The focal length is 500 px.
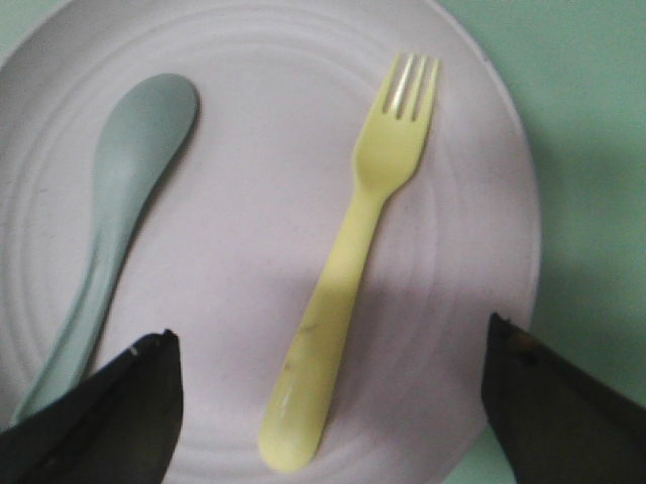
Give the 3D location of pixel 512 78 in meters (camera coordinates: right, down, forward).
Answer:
(0.077, -0.061, 0.200)

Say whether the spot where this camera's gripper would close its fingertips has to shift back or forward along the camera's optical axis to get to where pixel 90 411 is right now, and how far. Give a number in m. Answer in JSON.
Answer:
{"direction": "back", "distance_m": 0.036}

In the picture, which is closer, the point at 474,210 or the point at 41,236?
the point at 474,210

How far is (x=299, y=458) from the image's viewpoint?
17.7 centimetres

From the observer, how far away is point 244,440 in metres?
0.19

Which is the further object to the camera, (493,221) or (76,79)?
(76,79)

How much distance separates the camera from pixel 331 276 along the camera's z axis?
0.19 metres

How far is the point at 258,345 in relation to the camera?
0.635 ft

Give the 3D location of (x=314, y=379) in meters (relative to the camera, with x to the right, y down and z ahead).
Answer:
(-0.002, 0.054, 0.180)

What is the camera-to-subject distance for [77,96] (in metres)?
0.21

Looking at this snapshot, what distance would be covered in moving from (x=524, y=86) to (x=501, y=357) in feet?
0.44

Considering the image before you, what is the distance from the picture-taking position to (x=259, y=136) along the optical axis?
0.672 ft

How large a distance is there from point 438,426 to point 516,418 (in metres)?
0.07

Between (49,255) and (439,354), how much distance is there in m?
0.16

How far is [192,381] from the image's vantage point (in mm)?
193

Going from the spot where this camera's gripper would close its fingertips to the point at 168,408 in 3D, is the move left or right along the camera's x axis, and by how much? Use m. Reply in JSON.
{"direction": "left", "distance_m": 0.036}

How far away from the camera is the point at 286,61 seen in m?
0.21

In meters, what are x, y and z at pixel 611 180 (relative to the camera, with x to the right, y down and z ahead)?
(0.110, -0.019, 0.189)

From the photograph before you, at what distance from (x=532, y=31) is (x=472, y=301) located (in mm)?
113

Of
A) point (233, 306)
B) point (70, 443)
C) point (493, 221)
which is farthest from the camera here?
point (233, 306)

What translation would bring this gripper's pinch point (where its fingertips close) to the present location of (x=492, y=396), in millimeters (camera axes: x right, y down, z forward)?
(35, 5, -5)

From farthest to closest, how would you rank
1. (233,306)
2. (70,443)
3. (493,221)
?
(233,306) → (493,221) → (70,443)

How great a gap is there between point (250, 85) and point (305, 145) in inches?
1.37

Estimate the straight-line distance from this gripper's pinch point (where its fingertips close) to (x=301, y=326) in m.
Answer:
0.07

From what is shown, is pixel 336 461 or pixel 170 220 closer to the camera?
pixel 336 461

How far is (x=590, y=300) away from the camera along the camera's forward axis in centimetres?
18.3

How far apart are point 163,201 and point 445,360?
126 millimetres
